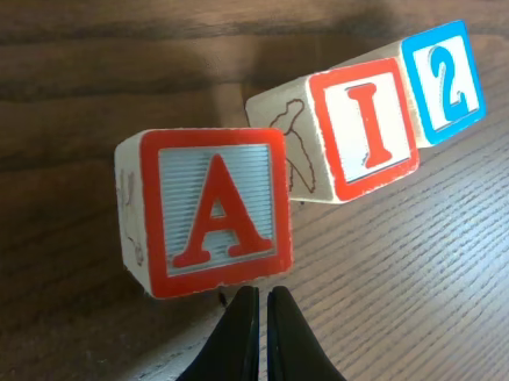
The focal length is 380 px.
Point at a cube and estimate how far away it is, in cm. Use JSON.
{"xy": [202, 189], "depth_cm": 6.9}
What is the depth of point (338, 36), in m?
0.125
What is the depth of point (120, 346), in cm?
9.1
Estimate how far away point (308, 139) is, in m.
0.086
